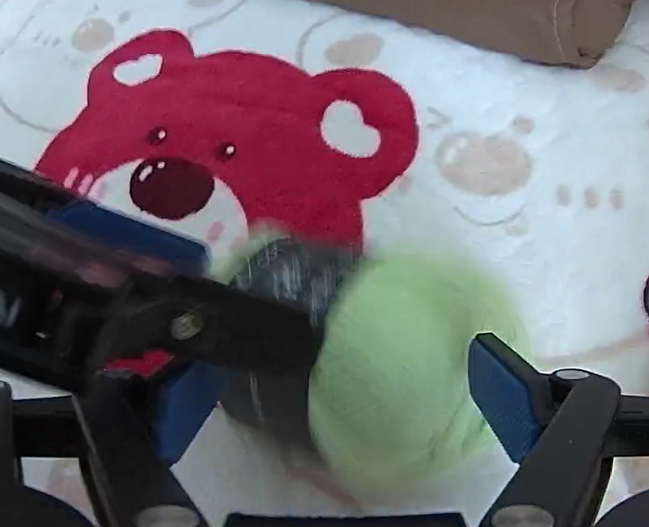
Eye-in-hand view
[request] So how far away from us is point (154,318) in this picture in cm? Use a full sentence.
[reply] Judging by eye, point (154,318) is 11.8 centimetres from the camera.
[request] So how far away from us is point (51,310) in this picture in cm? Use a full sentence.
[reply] Judging by eye, point (51,310) is 8.7 centimetres from the camera.
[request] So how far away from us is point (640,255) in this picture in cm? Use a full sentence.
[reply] Judging by eye, point (640,255) is 23.9 centimetres from the camera.
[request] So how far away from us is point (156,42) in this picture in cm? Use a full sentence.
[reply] Judging by eye, point (156,42) is 39.4 centimetres from the camera.
